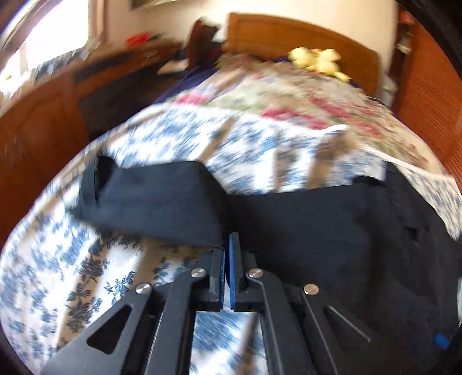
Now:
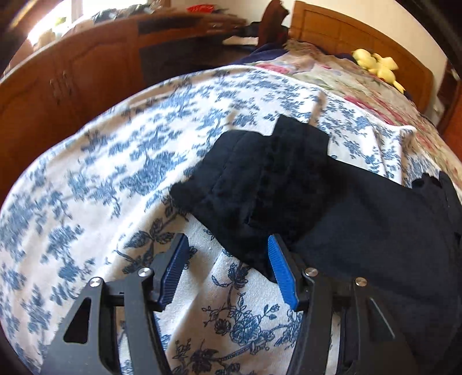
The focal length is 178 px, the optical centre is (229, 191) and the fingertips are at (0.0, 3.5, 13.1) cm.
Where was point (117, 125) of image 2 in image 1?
[54, 203]
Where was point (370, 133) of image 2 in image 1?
[270, 158]
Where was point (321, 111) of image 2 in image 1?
[216, 148]
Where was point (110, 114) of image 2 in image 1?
[50, 192]
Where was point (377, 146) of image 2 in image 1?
[274, 173]
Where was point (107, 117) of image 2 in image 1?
[48, 196]
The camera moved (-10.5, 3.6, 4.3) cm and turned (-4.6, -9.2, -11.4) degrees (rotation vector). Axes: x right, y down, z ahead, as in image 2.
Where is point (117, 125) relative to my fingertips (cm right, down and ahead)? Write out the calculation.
Match in image 1: (54, 203)
Lens distortion: too large to triangulate
Estimated depth ≈ 17.2 cm
Right of the camera ≈ -13.6 cm
Down from the camera ≈ -8.0 cm
Offset = (right, down, depth) − fingertips = (-13.6, -8.0, 17.2) − (0.0, 3.5, 13.1) = (-13.6, -11.5, 4.1) cm
Between the fingers? no
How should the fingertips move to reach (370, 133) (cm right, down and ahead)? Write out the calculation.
Match in image 1: (270, 158)
Lens distortion: too large to triangulate
Estimated depth ≈ 20.1 cm
Right of the camera ≈ 22.1 cm
Down from the camera ≈ -9.0 cm
Offset = (right, down, depth) − fingertips = (22.1, -9.0, 20.1) − (0.0, 3.5, 13.1) = (22.1, -12.5, 7.0) cm
Between the fingers? no
